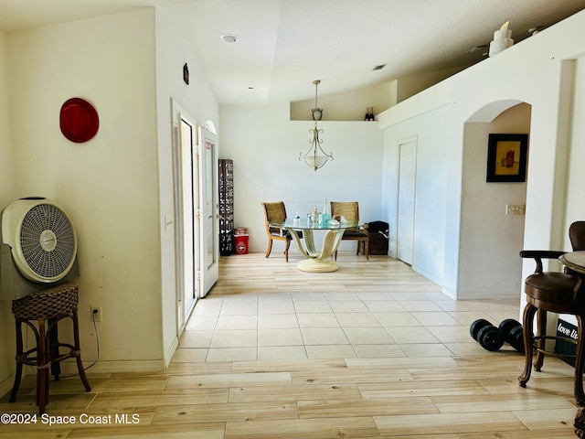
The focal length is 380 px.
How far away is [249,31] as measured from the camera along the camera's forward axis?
3.37 meters

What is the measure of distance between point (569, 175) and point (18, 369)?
4.03 metres

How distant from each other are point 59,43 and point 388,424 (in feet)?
10.2

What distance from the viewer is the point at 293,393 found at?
2430 millimetres

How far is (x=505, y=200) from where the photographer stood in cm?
435

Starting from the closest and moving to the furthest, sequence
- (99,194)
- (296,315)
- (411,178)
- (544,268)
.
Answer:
(99,194)
(544,268)
(296,315)
(411,178)

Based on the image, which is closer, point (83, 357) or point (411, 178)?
point (83, 357)

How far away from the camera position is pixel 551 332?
9.91 feet

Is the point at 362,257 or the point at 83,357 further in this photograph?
the point at 362,257

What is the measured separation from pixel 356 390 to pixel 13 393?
214 centimetres

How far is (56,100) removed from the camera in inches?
98.3

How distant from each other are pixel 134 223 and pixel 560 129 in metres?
3.23

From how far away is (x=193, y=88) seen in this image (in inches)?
155

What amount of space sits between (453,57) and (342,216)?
3.01 metres

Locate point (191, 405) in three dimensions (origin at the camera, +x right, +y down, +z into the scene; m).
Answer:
(-0.61, 1.13, 2.29)

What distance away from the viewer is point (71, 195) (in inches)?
100

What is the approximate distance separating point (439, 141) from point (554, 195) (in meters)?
2.27

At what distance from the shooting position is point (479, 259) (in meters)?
4.39

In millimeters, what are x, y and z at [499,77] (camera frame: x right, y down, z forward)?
(1992, -1367, 3629)

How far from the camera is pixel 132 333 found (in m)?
2.67

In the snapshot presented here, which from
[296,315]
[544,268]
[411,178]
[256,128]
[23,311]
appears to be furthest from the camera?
[256,128]

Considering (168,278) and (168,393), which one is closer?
(168,393)

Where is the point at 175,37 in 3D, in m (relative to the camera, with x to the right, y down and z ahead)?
(-0.96, -1.49, 3.10)
